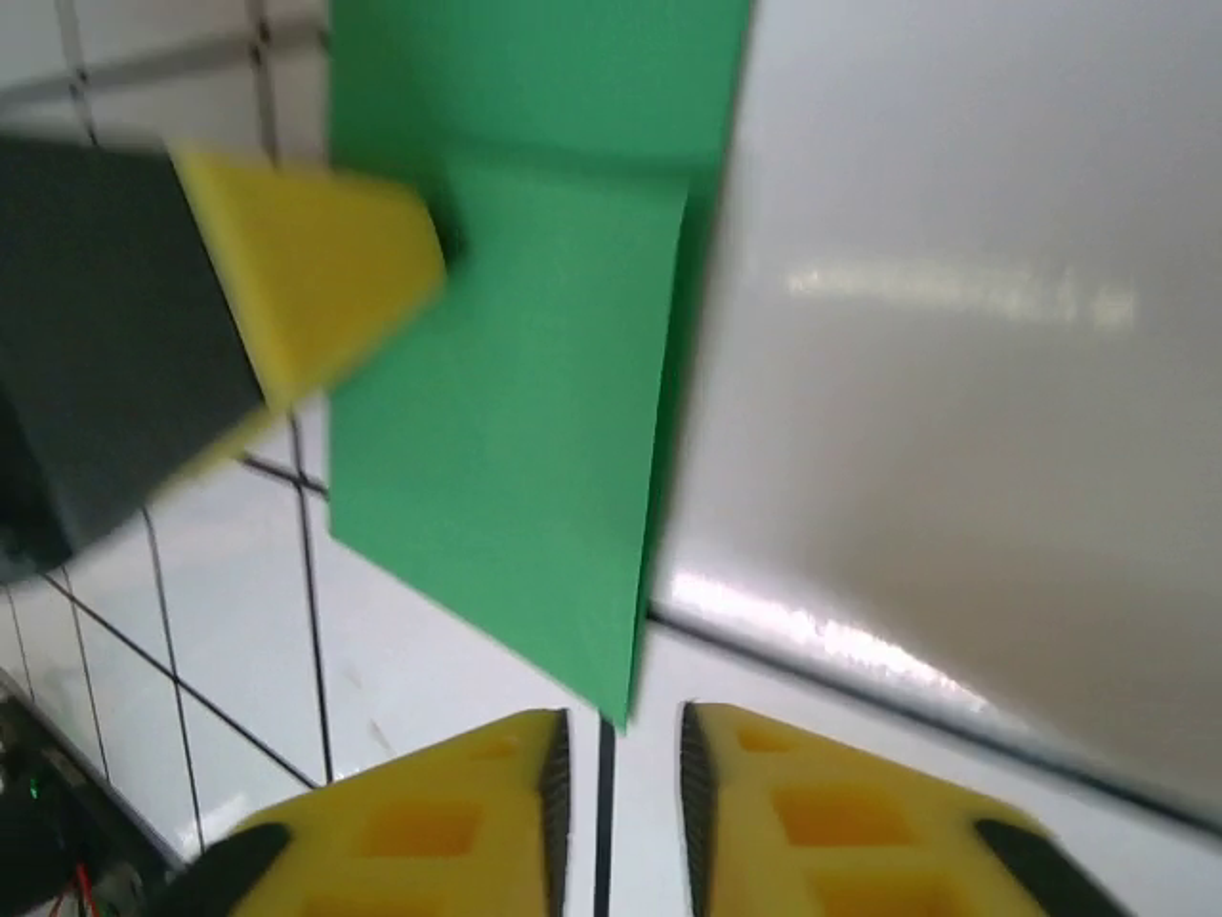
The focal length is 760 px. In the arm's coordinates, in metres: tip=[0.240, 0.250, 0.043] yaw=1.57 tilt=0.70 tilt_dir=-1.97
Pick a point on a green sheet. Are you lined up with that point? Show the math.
Green sheet: at (558, 125)
Going straight down, the gripper lands at: (757, 644)
Error right in the image ≈ -0.035 m
Error up in the image ≈ 0.081 m
Image right, in the arm's axes = (cos(yaw), sin(yaw)) = (cos(1.57), sin(1.57)) = (0.001, 1.000)
Image up, in the arm's axes = (-sin(yaw), cos(yaw)) = (-1.000, 0.001)
Move = error right × image right + error up × image up = -0.035 × (0.001, 1.000) + 0.081 × (-1.000, 0.001) = (-0.081, -0.035) m
Target = tip + move = (0.240, 0.250) + (-0.081, -0.035) = (0.159, 0.215) m
Length of the move = √((-0.081)² + (-0.035)²) = 0.088 m
Lined up (within 0.02 m)? 0.088 ≥ 0.02, so no
